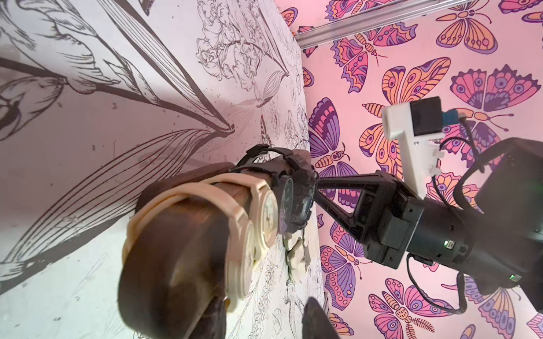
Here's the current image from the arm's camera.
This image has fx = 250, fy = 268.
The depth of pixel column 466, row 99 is 62.4 cm.
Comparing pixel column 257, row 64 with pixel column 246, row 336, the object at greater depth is pixel column 257, row 64.
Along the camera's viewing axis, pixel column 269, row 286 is 36.8 cm out.
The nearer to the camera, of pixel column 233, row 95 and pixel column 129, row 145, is pixel column 129, row 145.
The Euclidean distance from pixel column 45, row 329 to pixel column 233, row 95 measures 26.2 cm.
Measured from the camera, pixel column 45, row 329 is 11.4 cm away.
